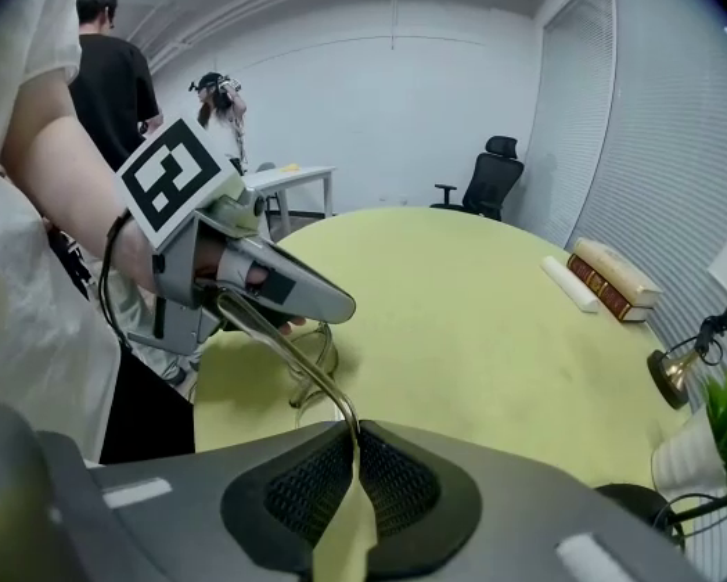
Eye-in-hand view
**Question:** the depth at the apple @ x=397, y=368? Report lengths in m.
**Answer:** I'd need a view that shows the apple, and this one doesn't.

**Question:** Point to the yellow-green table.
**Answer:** x=468, y=318

